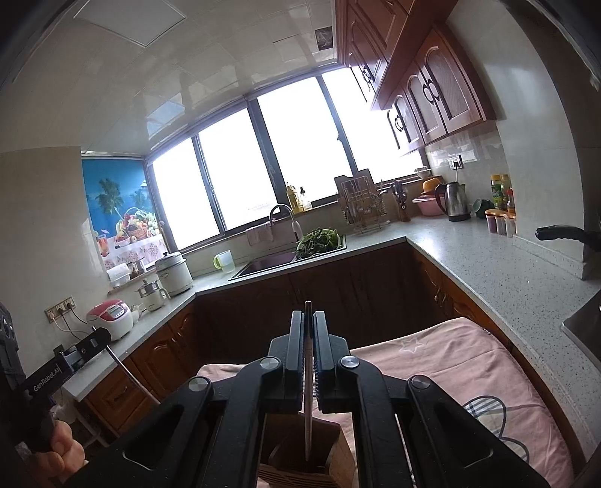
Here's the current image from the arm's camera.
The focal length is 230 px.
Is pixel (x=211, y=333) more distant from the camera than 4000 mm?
nope
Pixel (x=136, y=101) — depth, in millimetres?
1019 mm
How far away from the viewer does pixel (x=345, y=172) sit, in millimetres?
1842 mm
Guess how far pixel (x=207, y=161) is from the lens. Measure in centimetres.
198.4 cm
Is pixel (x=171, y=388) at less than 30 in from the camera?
nope
